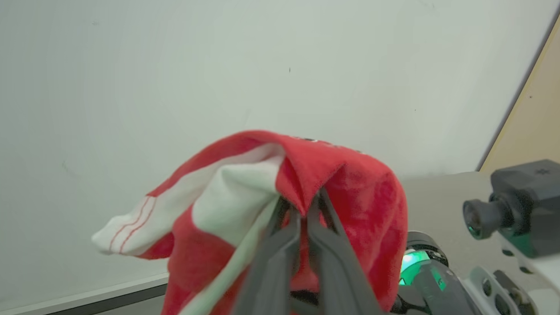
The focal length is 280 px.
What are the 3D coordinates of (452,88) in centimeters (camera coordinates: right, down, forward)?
(65.8, -26.4, 103.2)

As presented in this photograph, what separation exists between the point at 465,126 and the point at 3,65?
1.476m

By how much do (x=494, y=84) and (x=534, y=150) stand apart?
0.376m

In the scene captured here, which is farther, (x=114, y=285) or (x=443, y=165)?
(x=443, y=165)

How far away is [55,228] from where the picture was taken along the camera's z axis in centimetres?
51.9

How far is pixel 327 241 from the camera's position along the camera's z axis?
7.7cm

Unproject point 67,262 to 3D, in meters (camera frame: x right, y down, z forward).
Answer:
(-0.423, 0.209, 0.554)

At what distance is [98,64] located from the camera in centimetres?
46.0

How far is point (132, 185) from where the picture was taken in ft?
1.852

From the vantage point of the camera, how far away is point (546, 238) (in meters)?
0.101

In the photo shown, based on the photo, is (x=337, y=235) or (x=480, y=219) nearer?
(x=337, y=235)

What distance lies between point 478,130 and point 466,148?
0.350 ft

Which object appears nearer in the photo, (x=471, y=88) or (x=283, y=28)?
(x=283, y=28)

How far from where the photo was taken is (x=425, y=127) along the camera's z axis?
1.041 meters

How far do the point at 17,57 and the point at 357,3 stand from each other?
0.654 metres

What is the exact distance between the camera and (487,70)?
1.116 m

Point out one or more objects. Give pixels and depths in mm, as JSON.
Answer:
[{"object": "red cloth", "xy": [347, 180], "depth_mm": 107}]

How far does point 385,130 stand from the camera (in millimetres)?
923
